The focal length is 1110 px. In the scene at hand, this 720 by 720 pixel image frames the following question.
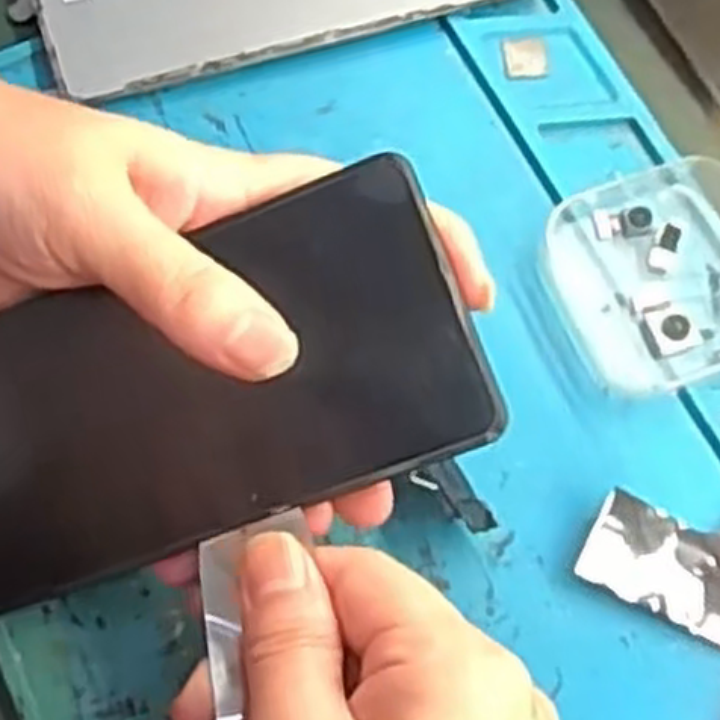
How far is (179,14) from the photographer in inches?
14.25

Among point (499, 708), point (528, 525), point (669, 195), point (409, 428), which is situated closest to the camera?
point (499, 708)

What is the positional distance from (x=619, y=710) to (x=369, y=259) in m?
0.14

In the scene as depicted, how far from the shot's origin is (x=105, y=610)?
0.30 metres

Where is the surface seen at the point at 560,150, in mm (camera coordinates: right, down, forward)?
(62, -66, 366)

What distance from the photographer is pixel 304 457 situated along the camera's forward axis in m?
0.28

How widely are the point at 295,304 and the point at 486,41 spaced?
14.1 cm

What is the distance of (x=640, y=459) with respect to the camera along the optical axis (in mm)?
333

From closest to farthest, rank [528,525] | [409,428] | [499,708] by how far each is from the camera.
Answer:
[499,708] < [409,428] < [528,525]

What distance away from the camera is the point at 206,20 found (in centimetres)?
36.2

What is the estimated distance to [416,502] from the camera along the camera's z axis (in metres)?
0.32

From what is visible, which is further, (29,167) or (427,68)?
(427,68)

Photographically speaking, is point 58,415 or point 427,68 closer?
point 58,415

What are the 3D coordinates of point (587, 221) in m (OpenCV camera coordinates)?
(0.067, -0.041, 0.350)

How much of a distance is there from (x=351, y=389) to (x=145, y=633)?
0.09m

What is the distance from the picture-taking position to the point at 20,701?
28.6cm

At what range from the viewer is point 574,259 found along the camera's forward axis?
0.35 metres

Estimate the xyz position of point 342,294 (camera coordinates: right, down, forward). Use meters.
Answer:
(-0.005, -0.016, 0.280)

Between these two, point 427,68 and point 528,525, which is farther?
point 427,68

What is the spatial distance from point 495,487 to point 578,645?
0.157 ft

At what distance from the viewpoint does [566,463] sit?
33.1 centimetres

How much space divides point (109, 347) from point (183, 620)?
79mm

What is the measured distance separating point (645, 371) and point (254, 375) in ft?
0.42
